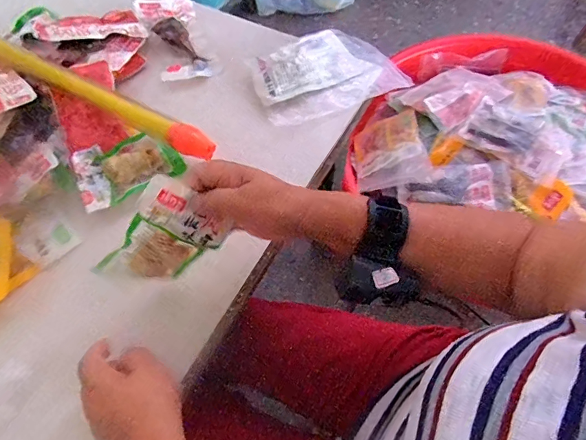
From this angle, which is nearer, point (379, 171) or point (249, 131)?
point (249, 131)

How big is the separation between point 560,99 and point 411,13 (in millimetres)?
598

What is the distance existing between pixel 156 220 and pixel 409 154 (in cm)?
57.8

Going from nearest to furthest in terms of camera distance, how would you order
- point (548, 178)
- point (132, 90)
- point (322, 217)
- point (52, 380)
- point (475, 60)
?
point (322, 217) < point (52, 380) < point (132, 90) < point (548, 178) < point (475, 60)

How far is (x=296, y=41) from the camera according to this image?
54.7 cm

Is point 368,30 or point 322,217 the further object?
point 368,30

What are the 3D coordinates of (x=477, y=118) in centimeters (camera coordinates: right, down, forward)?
(35.5, -19.6, 80.5)

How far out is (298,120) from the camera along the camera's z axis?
1.675ft

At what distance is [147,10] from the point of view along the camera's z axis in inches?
23.23

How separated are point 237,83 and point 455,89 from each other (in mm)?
533

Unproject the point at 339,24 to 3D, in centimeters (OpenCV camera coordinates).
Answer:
(14.5, -61.3, 131.4)

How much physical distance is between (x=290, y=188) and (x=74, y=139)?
1.020ft

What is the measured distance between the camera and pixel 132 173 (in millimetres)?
485

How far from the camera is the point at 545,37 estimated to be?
1.269 metres

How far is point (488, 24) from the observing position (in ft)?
4.160

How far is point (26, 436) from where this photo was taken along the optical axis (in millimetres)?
367

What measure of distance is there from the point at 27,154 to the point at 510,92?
860 millimetres

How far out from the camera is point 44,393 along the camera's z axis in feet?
1.255

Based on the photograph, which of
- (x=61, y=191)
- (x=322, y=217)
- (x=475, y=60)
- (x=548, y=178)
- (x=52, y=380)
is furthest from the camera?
(x=475, y=60)

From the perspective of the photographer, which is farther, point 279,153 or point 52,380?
point 279,153

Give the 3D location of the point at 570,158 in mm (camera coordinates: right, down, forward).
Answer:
(503, -112, 759)

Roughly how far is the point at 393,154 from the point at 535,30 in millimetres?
846

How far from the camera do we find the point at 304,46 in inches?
20.91
